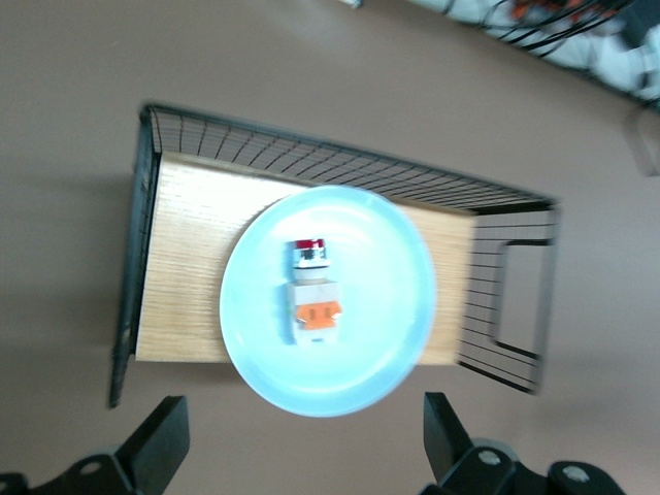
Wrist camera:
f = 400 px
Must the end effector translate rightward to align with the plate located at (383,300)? Yes
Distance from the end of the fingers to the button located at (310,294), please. 148 mm
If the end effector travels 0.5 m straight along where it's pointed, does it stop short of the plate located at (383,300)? No
